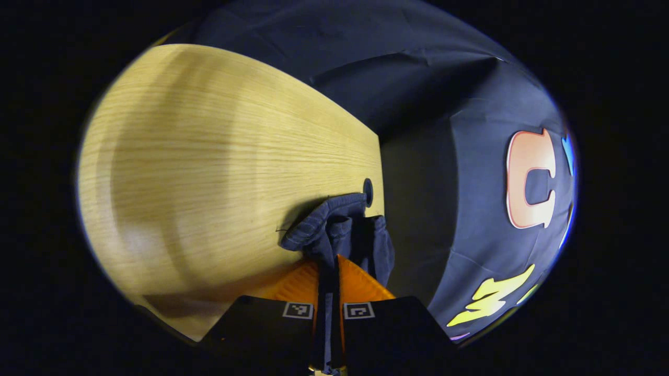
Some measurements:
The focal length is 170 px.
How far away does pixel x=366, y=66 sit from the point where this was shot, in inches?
I'd say 11.8 in.

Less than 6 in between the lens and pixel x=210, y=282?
Yes.

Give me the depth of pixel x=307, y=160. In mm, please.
Somewhere near 152 mm.

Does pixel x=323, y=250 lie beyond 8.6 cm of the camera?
Yes.

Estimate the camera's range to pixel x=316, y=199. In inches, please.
Roughly 6.4 in.

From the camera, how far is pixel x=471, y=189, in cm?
Pixel x=471, y=189 sits about 26.1 cm away.

